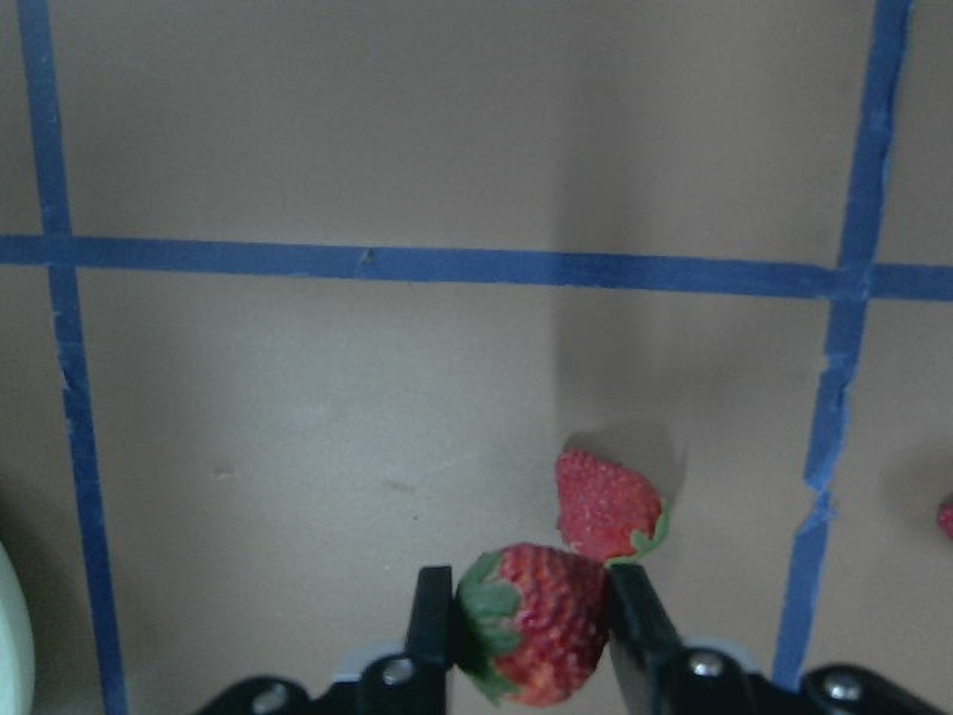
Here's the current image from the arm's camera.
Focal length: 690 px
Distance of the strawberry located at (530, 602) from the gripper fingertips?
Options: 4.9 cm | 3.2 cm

3.2 cm

